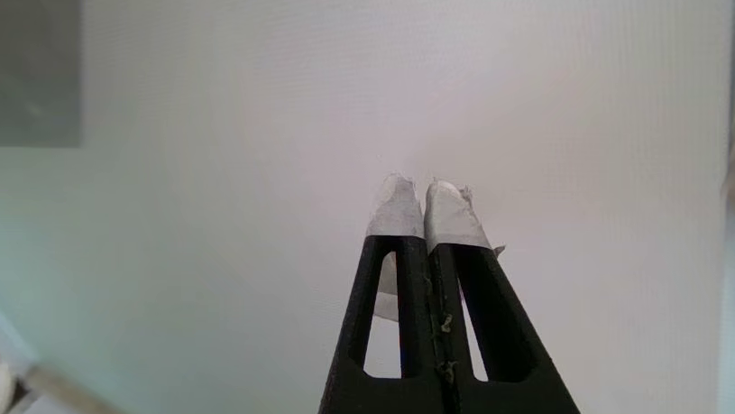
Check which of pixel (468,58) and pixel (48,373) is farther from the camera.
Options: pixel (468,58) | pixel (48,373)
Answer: pixel (48,373)
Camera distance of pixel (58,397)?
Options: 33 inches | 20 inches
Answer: 20 inches
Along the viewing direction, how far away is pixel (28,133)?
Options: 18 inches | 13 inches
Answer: 13 inches
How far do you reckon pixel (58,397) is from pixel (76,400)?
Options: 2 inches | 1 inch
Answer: 1 inch
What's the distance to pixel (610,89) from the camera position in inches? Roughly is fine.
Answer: 6 inches
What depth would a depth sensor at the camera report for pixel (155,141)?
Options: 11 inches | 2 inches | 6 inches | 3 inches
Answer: 11 inches
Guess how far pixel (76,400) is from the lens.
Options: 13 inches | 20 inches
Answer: 20 inches
